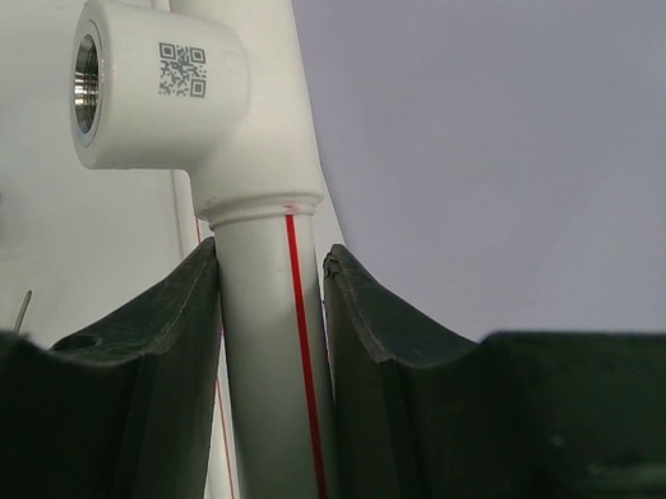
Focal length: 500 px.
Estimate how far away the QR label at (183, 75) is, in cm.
11.0
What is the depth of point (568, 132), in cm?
46.1
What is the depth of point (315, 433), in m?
0.12
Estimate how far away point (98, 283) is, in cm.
47.1
